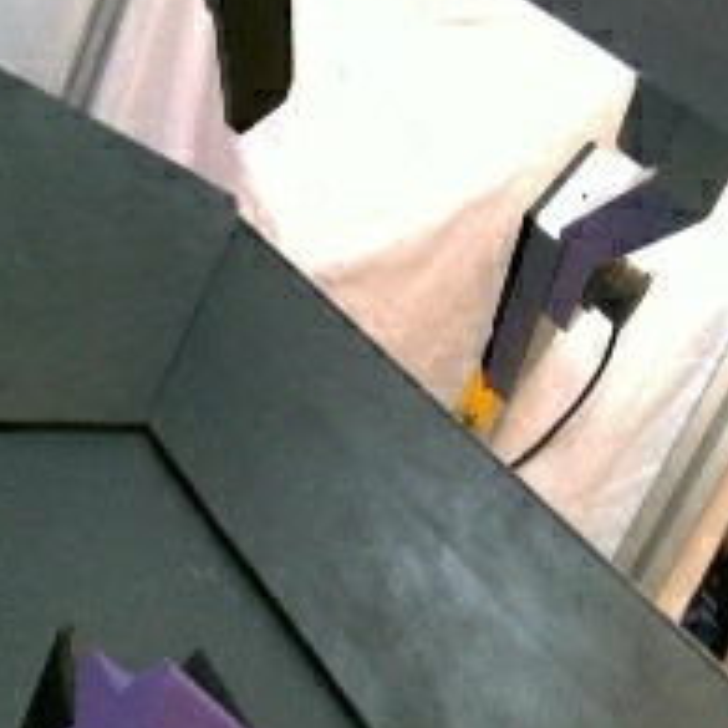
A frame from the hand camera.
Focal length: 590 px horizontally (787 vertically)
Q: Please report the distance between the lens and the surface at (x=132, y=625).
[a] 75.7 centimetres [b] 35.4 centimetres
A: b
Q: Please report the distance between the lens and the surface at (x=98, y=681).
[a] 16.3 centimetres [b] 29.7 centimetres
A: a
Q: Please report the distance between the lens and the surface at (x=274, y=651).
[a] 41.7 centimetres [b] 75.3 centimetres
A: a
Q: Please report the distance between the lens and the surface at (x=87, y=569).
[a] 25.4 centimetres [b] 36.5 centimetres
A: b
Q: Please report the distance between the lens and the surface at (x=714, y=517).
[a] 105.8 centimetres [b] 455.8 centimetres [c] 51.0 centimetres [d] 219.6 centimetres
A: c
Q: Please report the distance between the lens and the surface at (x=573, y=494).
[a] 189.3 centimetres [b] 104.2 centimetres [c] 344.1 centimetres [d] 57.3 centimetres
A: d
